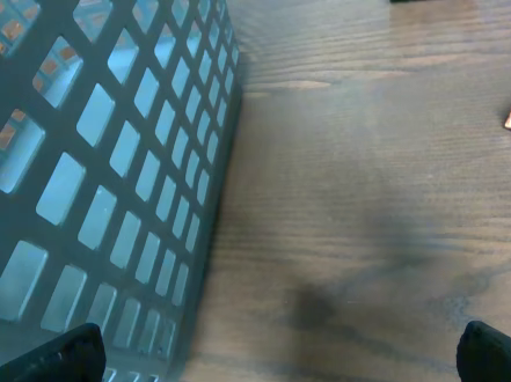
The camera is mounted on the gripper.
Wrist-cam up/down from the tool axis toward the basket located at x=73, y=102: Up
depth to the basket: 14 cm
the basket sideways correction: 8 cm left
